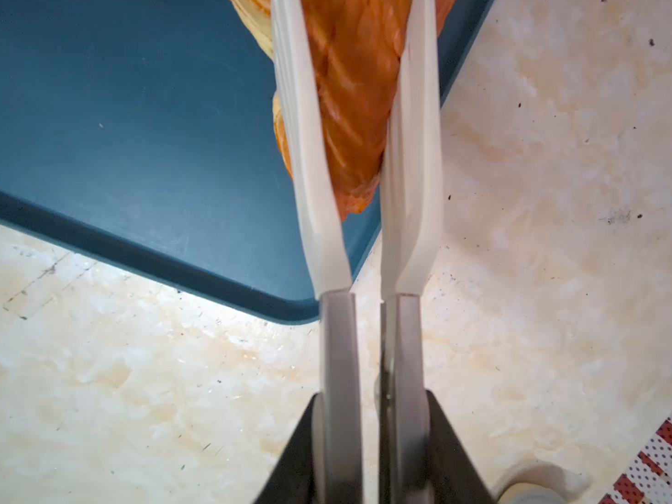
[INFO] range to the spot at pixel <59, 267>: 18.6cm
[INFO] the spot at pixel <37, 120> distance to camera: 16.0cm
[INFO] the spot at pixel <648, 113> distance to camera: 19.0cm
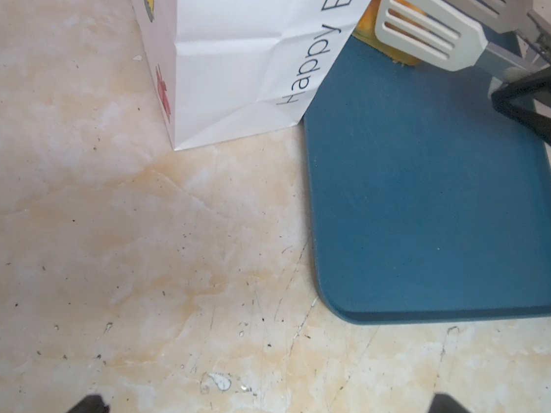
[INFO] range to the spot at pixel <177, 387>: 21.6cm
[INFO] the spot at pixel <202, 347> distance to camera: 22.7cm
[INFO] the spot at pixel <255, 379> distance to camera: 23.1cm
